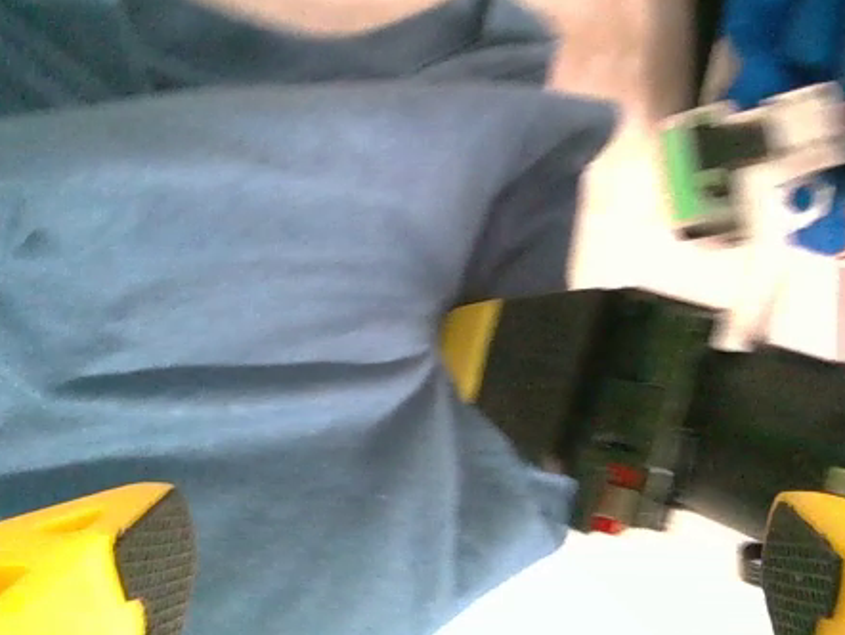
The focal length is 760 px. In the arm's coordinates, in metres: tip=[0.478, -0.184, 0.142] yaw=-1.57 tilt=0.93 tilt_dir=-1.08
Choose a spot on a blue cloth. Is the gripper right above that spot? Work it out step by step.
Blue cloth: at (180, 236)
Going straight down, the gripper lands at: (72, 373)
Error right in the image ≈ 0.021 m
Error up in the image ≈ 0.032 m
Image right, in the arm's axes = (cos(yaw), sin(yaw)) = (cos(-1.57), sin(-1.57)) = (0.001, -1.000)
Image up, in the arm's axes = (-sin(yaw), cos(yaw)) = (1.000, 0.001)
Move = error right × image right + error up × image up = 0.021 × (0.001, -1.000) + 0.032 × (1.000, 0.001) = (0.032, -0.021) m
Goal = tip + move = (0.478, -0.184) + (0.032, -0.021) = (0.510, -0.205) m
Length of the move = √(0.032² + (-0.021)²) = 0.038 m
Lined up (within 0.02 m)? 0.038 ≥ 0.02, so no
